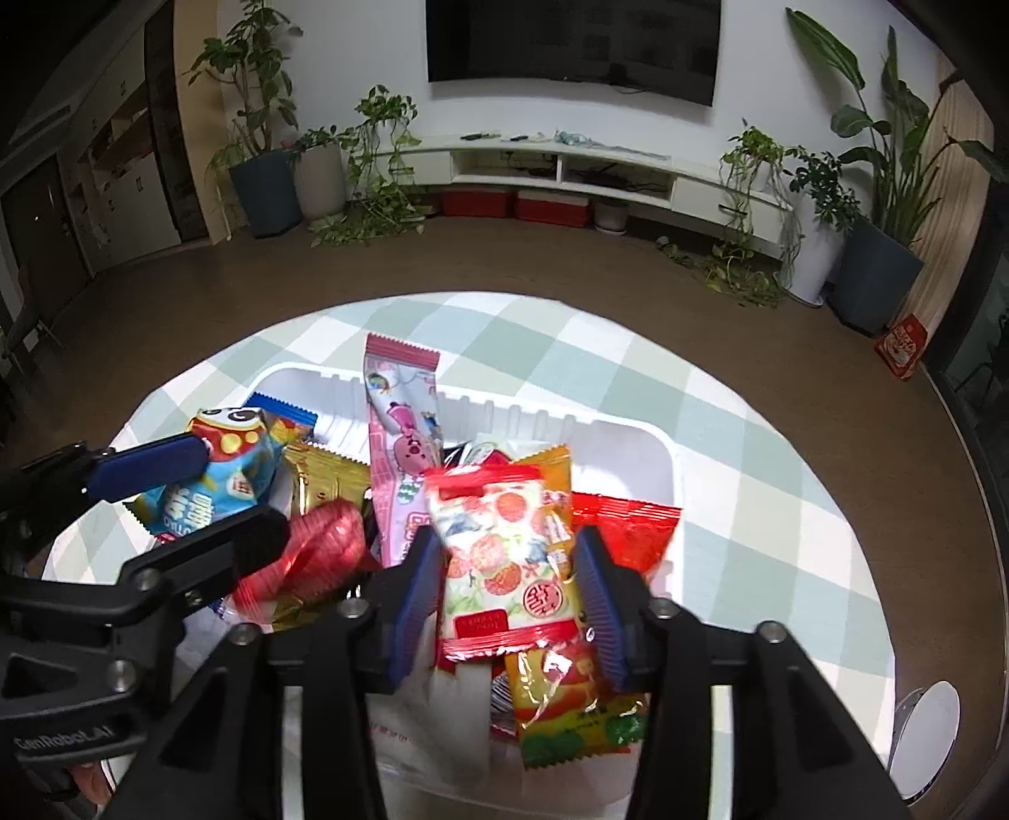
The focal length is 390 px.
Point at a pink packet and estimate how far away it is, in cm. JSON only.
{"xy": [404, 434], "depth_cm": 14.7}
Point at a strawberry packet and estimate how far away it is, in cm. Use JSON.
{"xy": [506, 596], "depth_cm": 11.6}
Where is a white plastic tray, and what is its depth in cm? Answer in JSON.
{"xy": [618, 456], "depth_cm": 21.8}
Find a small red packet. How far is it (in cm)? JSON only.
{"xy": [635, 530], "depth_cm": 15.8}
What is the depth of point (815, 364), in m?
1.08
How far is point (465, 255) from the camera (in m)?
1.42
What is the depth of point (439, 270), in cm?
134.8
